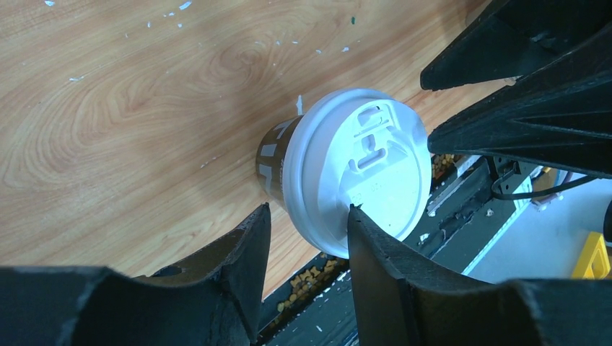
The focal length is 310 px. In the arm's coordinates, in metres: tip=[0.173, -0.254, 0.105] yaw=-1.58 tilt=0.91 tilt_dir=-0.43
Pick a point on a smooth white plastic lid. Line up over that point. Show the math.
Smooth white plastic lid: at (361, 173)
Going straight down, the gripper lands at: (308, 212)
Error right in the picture ≈ 0.024 m
Error up in the picture ≈ 0.019 m
Picture right, in the arm's axes = (cos(yaw), sin(yaw)) = (cos(-1.58), sin(-1.58)) = (-0.009, -1.000)
Picture up, in the arm's axes = (-sin(yaw), cos(yaw)) = (1.000, -0.009)
Move = error right · picture right + error up · picture up = 0.024 · (-0.009, -1.000) + 0.019 · (1.000, -0.009) = (0.019, -0.024) m
Target = tip + move = (0.173, -0.254) + (0.019, -0.024) = (0.192, -0.278) m
Length of the move = √(0.019² + (-0.024)²) = 0.031 m
Lined up before the move (within 0.02 m)? 0.031 ≥ 0.02, so no
